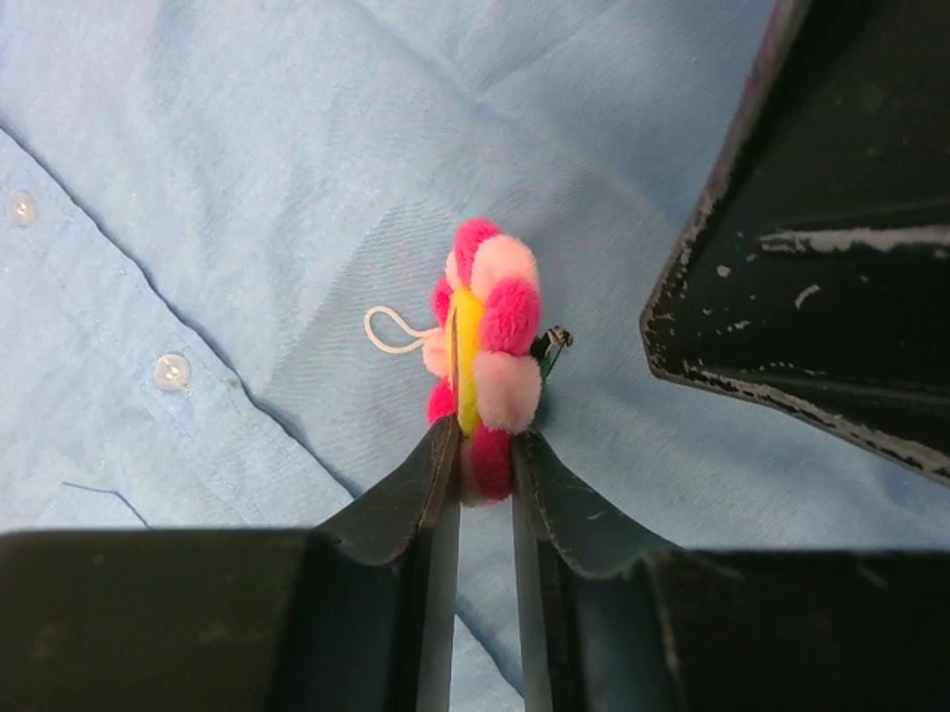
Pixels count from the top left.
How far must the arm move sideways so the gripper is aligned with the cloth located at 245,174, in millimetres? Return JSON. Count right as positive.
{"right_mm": -76}

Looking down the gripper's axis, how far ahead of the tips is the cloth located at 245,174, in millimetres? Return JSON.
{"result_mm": 78}

